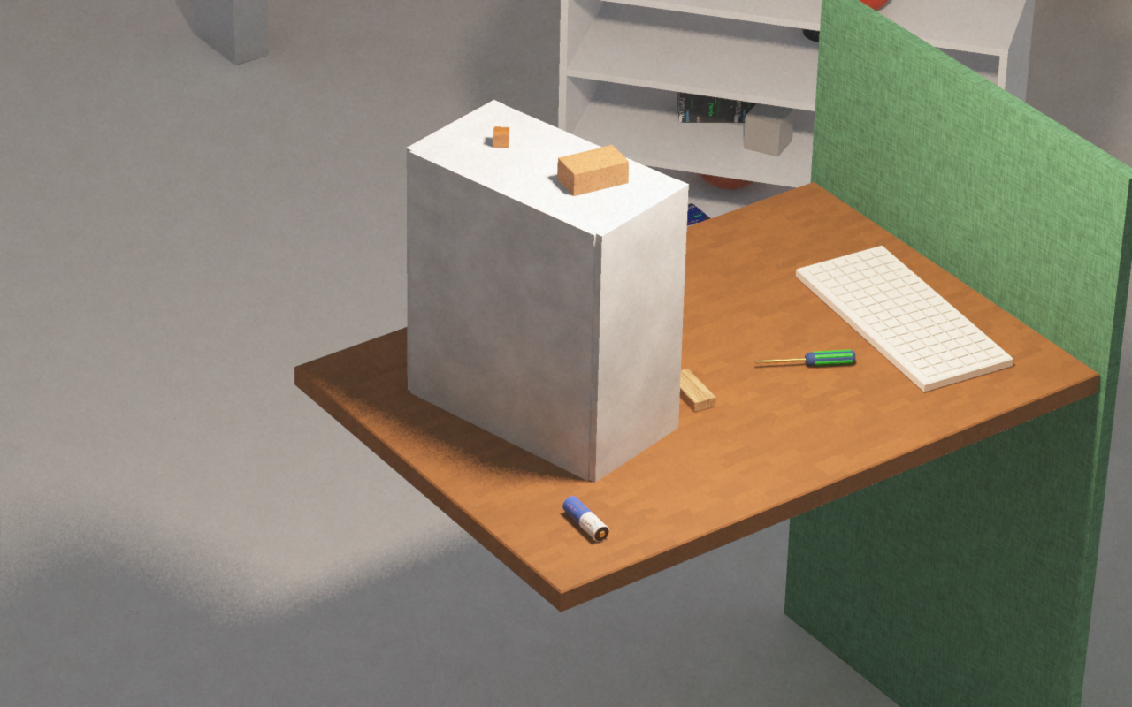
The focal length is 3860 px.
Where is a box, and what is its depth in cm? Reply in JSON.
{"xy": [592, 170], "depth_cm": 441.5}
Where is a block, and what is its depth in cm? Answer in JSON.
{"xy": [695, 392], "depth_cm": 467.0}
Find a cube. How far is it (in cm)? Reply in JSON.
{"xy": [500, 137], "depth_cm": 450.5}
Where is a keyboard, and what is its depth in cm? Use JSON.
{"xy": [904, 318], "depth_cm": 481.7}
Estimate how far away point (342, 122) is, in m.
6.717
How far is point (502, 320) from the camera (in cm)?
451.7
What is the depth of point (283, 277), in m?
6.280
